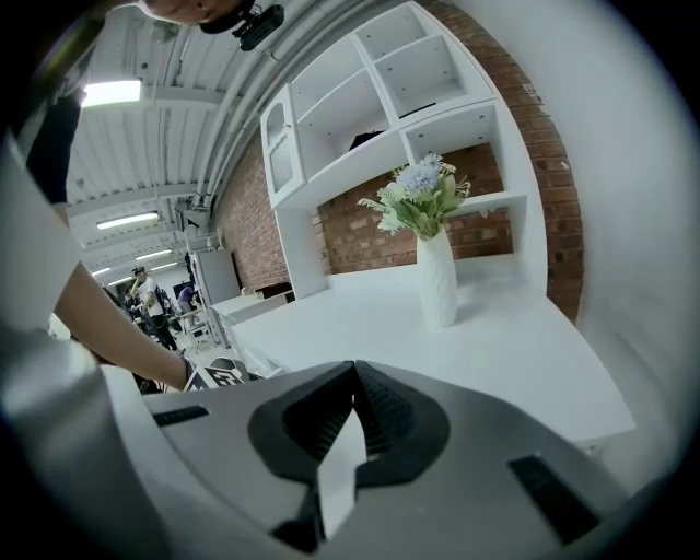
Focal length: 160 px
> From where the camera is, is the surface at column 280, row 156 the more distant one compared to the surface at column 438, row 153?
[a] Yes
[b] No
[a] Yes
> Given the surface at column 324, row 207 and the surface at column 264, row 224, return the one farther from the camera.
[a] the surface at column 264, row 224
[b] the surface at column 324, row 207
[a] the surface at column 264, row 224
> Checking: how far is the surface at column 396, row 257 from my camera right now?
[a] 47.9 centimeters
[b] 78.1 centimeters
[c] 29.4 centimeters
[b] 78.1 centimeters
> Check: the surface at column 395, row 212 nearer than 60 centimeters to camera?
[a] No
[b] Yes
[b] Yes
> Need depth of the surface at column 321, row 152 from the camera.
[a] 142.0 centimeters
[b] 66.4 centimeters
[b] 66.4 centimeters
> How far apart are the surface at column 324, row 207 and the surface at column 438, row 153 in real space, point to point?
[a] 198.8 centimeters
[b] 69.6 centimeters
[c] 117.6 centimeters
[b] 69.6 centimeters
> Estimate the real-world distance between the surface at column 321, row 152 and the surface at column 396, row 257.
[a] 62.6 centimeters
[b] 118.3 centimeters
[a] 62.6 centimeters
